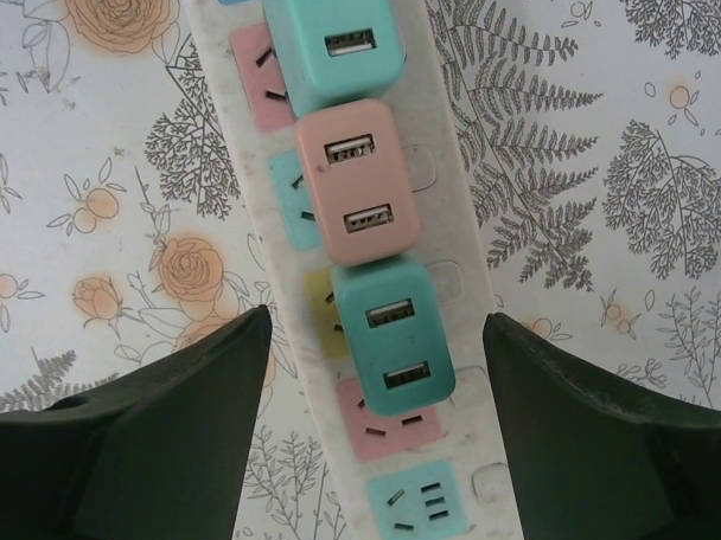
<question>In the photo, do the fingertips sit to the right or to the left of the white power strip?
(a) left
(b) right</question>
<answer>(a)</answer>
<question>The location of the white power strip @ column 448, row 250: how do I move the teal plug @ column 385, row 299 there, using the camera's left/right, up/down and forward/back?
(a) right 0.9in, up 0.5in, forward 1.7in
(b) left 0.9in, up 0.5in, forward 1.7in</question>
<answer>(a)</answer>
